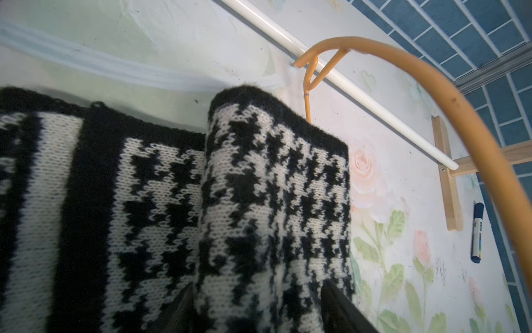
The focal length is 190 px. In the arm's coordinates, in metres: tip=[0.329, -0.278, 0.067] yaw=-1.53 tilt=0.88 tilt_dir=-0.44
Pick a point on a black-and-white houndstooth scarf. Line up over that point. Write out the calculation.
Black-and-white houndstooth scarf: at (139, 208)
Spot straight below the gripper: (224, 269)
Offset right in the image ≈ -0.060 m
Offset up in the image ≈ 0.036 m
Image right, in the arm's axes = (cos(yaw), sin(yaw)) = (cos(-1.53), sin(-1.53)) = (0.041, -0.999)
Image up, in the arm's axes = (-sin(yaw), cos(yaw)) = (0.999, 0.041)
Move = offset right * image right + offset up * image up = -0.060 * (0.041, -0.999) + 0.036 * (0.999, 0.041) = (0.034, 0.061) m
New position = tip + move = (0.329, -0.278) + (0.034, 0.061) = (0.363, -0.217) m
Length of the move = sqrt(0.034^2 + 0.061^2) = 0.070 m
Lined up before the move (within 0.02 m)? 0.070 >= 0.02, so no
